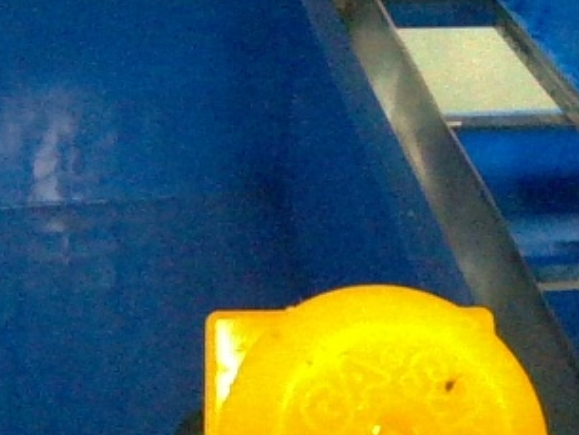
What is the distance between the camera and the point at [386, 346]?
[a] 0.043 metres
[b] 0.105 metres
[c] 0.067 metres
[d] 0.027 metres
c
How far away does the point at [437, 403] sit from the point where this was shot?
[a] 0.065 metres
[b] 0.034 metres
a
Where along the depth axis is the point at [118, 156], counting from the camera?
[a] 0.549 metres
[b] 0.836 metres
a
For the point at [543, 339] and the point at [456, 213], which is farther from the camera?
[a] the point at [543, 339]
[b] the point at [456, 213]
b
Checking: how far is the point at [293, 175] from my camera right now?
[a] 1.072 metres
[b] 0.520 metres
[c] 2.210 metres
b
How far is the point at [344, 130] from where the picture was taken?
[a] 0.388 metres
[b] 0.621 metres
a
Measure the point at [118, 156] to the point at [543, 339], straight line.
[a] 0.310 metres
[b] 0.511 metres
a
